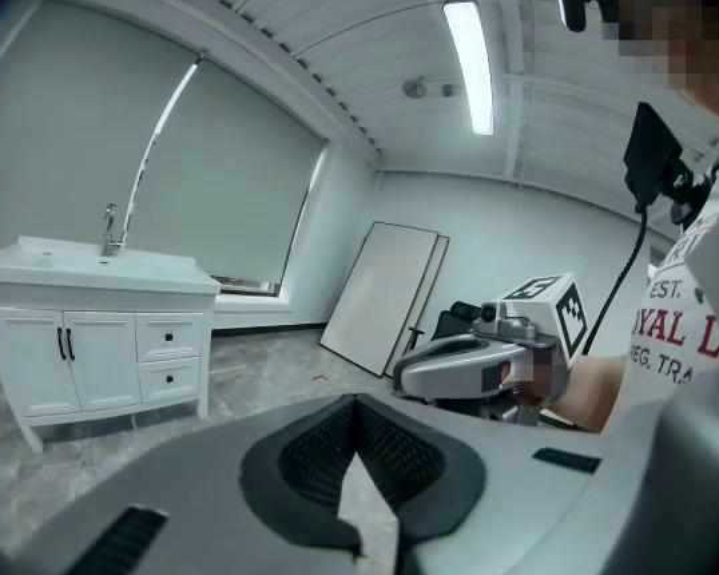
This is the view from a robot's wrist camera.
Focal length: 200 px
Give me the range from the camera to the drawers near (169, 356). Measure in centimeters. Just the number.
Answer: 66.6
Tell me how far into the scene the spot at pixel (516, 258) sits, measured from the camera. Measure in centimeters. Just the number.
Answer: 211.0
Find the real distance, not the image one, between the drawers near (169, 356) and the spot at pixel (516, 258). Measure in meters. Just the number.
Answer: 3.186
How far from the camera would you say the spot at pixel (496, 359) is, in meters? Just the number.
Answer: 0.130
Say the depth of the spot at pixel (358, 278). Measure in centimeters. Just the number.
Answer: 259.8
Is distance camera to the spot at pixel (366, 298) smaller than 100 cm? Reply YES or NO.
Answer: NO
